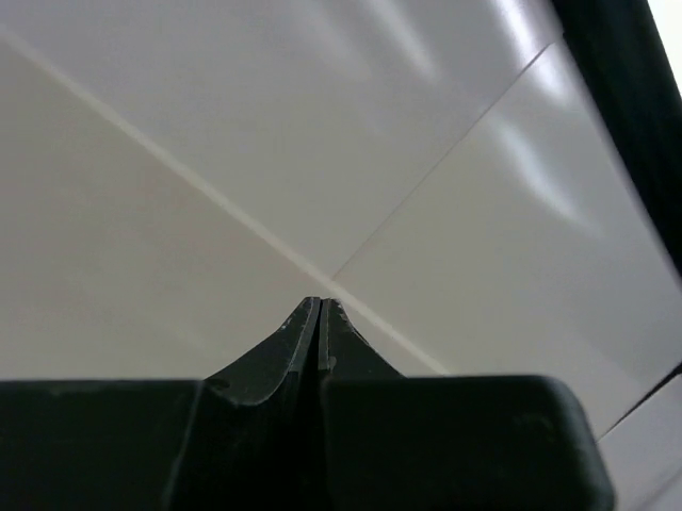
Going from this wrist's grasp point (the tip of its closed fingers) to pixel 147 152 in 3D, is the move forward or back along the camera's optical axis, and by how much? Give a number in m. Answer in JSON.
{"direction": "forward", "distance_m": 0.464}

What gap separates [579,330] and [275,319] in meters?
0.72

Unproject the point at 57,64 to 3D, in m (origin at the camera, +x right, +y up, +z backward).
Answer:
(-0.365, 0.261, -0.543)

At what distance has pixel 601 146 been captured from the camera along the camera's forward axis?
0.81 metres

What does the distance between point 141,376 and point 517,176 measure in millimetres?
800

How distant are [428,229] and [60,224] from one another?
0.63 metres

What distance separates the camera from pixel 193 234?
680 mm

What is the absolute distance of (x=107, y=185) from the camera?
2.004 feet

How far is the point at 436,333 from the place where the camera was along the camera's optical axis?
0.92 meters

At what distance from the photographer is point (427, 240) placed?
82.3cm

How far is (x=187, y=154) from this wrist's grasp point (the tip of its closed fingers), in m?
0.56

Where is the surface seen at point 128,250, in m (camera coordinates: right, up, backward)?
(-0.324, 0.017, -0.655)

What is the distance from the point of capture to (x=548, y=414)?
0.03 m

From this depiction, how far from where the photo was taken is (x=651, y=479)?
126.3 centimetres

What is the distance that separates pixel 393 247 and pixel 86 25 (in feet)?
1.94

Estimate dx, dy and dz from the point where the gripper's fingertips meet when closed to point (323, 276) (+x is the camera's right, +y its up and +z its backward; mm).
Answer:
(-13, -12, -642)

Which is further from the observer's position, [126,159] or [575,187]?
[575,187]

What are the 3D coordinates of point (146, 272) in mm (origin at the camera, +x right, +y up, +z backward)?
(-305, -17, -677)

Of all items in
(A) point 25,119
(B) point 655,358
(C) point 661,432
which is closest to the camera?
(A) point 25,119

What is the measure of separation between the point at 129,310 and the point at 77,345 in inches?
4.10

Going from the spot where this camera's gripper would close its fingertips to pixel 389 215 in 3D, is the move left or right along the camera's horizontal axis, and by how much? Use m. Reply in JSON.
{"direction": "right", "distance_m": 0.111}

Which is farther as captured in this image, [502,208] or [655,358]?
[655,358]

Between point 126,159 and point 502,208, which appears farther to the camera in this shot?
point 502,208

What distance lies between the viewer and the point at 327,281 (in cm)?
79.8

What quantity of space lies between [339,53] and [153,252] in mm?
434

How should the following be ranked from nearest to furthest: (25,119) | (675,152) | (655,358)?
(25,119) < (675,152) < (655,358)

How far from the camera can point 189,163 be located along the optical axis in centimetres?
64.1
